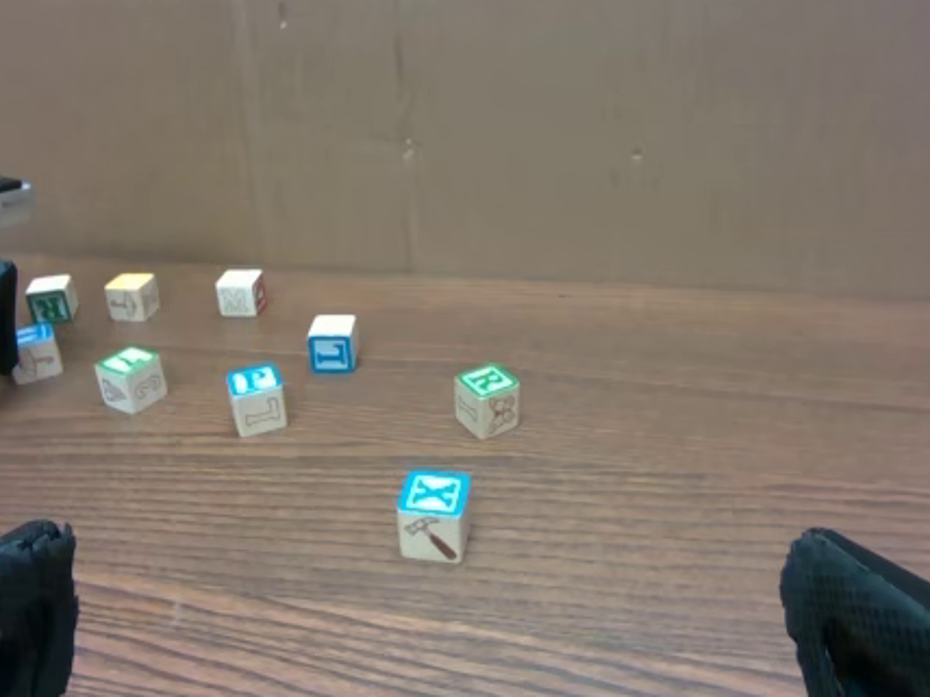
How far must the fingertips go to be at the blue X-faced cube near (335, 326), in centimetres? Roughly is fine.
41 centimetres.
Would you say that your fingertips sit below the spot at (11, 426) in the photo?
Yes.
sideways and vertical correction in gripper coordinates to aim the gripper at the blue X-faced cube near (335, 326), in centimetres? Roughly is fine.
Left by 8 centimetres / down by 15 centimetres.
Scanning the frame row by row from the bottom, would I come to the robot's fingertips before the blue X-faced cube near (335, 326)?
Yes.
